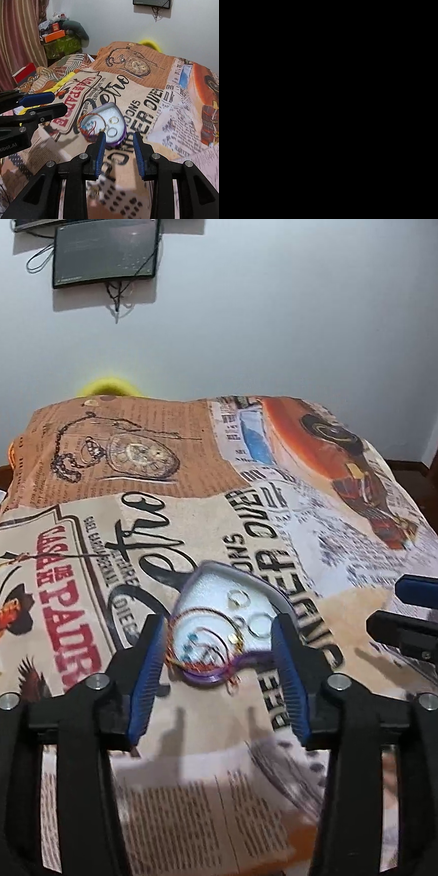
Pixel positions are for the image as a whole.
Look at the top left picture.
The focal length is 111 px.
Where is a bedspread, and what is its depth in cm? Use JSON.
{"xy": [175, 115], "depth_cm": 27.0}
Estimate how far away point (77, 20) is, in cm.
121.1
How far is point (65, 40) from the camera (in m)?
1.19
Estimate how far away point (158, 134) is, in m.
0.23
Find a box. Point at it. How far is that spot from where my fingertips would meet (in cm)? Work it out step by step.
Where the fingertips would meet: pixel (118, 138), depth: about 12.9 cm
Box: pixel (103, 120), depth: about 24.4 cm
Ahead = object depth - fingertip depth = 24.4 - 12.9 = 11.5 cm
Right of the fingertips: about -3.2 cm
Down from the fingertips: about -0.9 cm
Total distance = sqrt(ahead^2 + right^2 + down^2) = sqrt(11.5^2 + (-3.2)^2 + (-0.9)^2) = 12.0 cm
